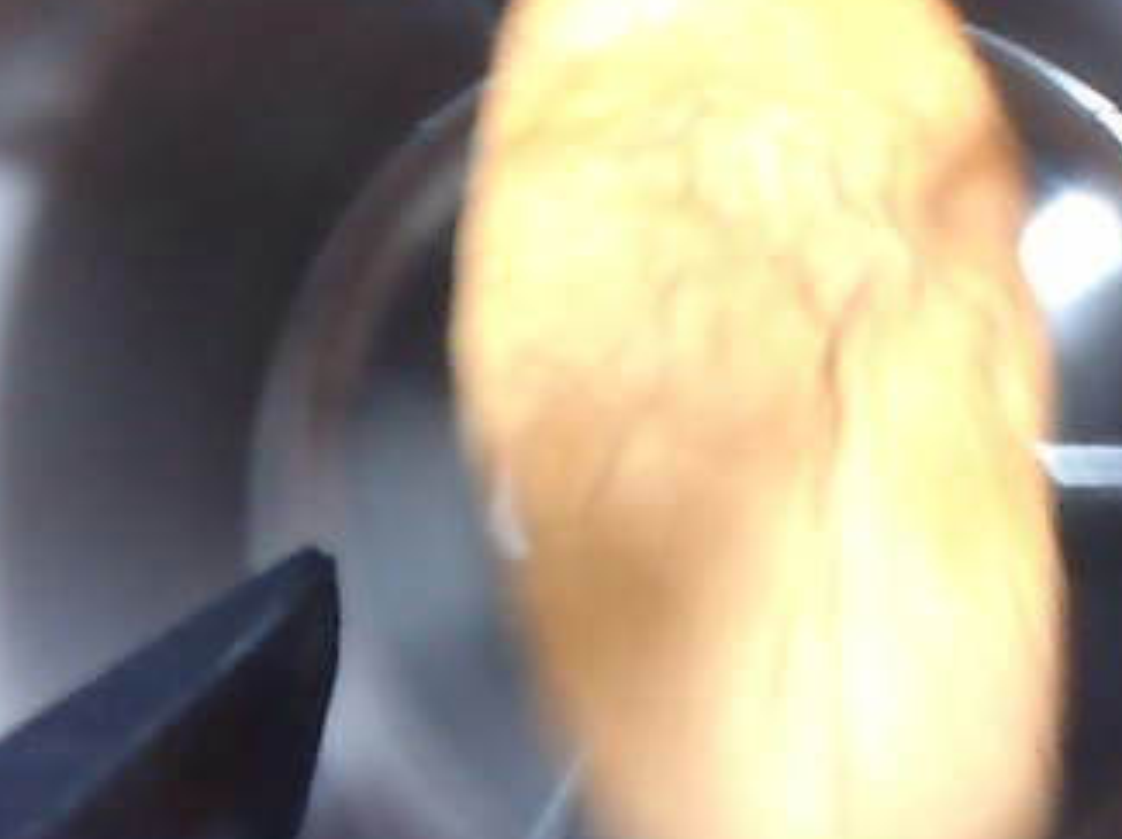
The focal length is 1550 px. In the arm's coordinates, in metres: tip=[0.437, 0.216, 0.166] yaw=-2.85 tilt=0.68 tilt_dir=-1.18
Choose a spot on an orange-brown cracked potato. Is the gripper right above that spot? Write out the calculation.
Orange-brown cracked potato: pixel (764, 402)
Spot straight below the gripper: (771, 596)
Offset right in the picture ≈ -0.001 m
Offset up in the picture ≈ 0.015 m
Picture right, in the arm's axes = (cos(yaw), sin(yaw)) = (cos(-2.85), sin(-2.85)) = (-0.958, -0.287)
Picture up, in the arm's axes = (-sin(yaw), cos(yaw)) = (0.287, -0.958)
Move = offset right * picture right + offset up * picture up = -0.001 * (-0.958, -0.287) + 0.015 * (0.287, -0.958) = (0.005, -0.014) m
Target = tip + move = (0.437, 0.216) + (0.005, -0.014) = (0.442, 0.202) m
Length of the move = sqrt(0.005^2 + (-0.014)^2) = 0.015 m
Lined up (within 0.02 m)? 0.015 < 0.02, so yes
